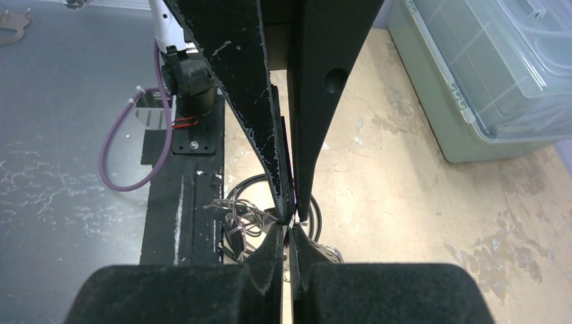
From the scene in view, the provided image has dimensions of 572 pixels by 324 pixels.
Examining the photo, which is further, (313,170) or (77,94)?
(77,94)

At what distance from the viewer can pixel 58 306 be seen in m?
0.362

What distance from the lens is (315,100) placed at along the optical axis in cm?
10.0

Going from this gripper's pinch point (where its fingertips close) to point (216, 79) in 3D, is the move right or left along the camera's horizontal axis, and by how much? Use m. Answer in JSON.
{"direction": "left", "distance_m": 0.021}

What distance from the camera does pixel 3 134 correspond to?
0.449 metres

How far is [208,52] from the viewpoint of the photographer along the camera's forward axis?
0.080m

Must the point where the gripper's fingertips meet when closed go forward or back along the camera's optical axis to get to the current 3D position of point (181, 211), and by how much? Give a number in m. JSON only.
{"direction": "forward", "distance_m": 0.292}

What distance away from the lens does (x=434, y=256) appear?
477 mm

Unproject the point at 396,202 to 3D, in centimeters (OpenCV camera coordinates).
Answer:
(18.3, 6.4, 51.0)

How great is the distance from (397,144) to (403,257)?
216 mm

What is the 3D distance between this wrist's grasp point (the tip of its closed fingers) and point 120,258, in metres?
0.356

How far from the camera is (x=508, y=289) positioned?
47.0 centimetres

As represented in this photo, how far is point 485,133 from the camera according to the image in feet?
1.523

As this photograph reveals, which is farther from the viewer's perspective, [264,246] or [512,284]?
[512,284]

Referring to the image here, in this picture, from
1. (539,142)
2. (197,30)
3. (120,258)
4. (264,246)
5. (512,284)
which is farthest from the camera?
(539,142)

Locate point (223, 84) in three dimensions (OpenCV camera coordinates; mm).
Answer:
(-21, -25, 90)

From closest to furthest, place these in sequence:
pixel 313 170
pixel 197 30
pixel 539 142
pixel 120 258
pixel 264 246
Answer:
1. pixel 197 30
2. pixel 264 246
3. pixel 313 170
4. pixel 120 258
5. pixel 539 142

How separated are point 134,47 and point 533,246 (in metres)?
0.830

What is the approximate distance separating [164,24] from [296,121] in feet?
1.138

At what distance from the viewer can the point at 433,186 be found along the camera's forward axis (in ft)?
1.763

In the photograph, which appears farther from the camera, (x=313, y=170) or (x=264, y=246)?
(x=313, y=170)

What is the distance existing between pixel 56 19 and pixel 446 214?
0.827 m

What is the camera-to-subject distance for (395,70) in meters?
0.662

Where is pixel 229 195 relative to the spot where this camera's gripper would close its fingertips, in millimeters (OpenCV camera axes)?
(-97, 21, 318)

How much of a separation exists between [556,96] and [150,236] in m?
0.595

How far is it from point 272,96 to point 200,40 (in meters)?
0.032

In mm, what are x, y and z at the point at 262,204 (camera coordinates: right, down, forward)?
(-47, 62, 471)
